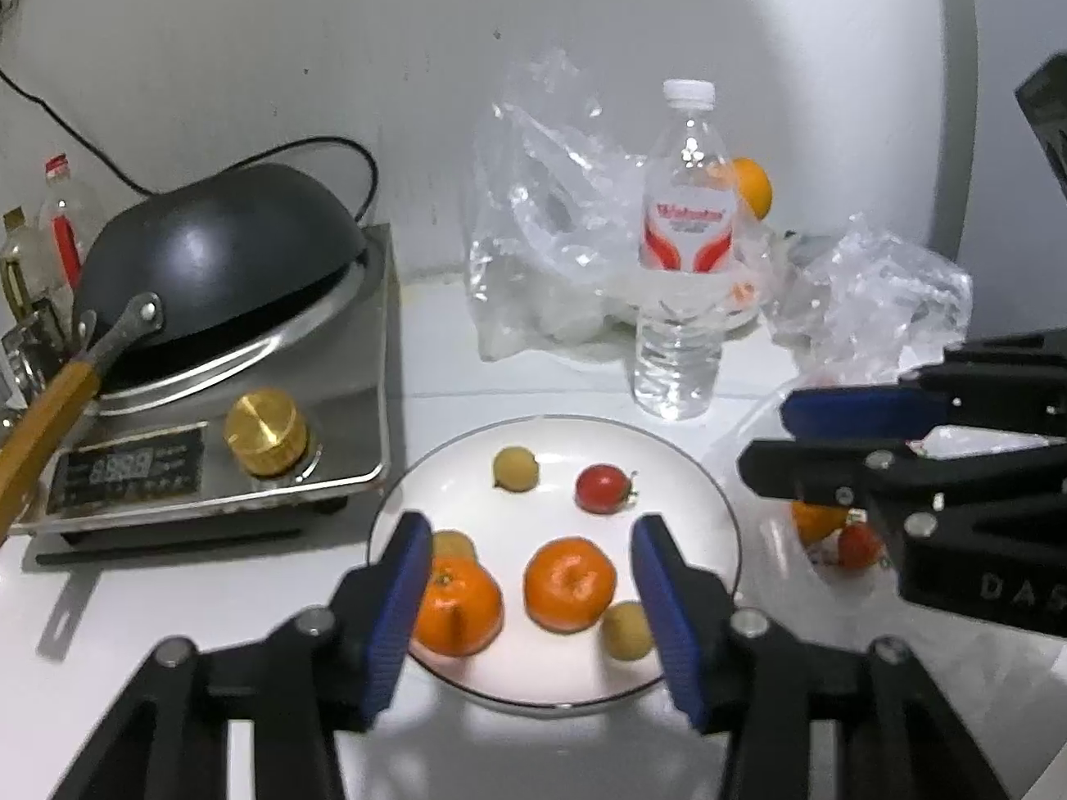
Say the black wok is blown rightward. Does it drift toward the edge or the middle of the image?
The middle
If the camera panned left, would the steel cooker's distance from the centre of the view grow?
No
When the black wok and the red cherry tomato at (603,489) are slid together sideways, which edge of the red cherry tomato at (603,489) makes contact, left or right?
Left
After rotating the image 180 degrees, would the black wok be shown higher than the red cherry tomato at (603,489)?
No
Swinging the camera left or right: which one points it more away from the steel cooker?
Right
